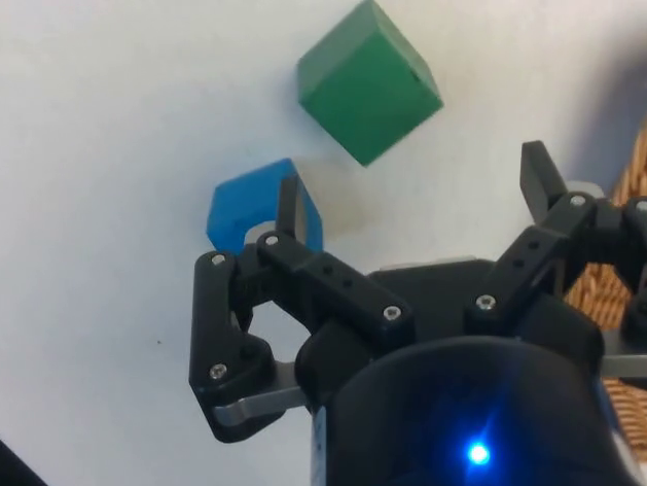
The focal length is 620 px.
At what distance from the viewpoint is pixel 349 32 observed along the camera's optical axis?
0.301 meters

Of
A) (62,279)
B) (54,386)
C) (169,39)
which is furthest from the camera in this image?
(54,386)

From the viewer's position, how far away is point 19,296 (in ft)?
1.404

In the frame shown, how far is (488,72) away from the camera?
0.339 meters

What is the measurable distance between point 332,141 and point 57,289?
0.707 ft

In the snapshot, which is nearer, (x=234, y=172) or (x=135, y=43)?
(x=135, y=43)

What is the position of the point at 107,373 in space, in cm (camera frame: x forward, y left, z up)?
(47.5, 16.4, -9.9)

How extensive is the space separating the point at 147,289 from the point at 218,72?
164 mm

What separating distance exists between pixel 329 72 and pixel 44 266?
9.54 inches

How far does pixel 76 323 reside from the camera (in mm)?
444

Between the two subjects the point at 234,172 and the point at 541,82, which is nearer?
the point at 541,82

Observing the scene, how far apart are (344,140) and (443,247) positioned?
13.3cm

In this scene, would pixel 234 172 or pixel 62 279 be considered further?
pixel 62 279

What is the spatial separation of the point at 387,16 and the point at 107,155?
176mm

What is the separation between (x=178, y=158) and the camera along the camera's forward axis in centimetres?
36.7

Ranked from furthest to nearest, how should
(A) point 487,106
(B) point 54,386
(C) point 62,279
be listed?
(B) point 54,386
(C) point 62,279
(A) point 487,106

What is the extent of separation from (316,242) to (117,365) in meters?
0.209

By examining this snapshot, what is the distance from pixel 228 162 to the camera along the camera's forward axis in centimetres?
36.8

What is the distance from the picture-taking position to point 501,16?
322 millimetres

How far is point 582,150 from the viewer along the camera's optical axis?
14.47 inches

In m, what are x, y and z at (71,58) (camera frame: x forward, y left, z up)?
(0.332, 0.132, 0.096)

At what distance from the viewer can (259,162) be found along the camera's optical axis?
0.369m

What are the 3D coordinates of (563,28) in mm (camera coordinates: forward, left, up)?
(326, -123, 110)
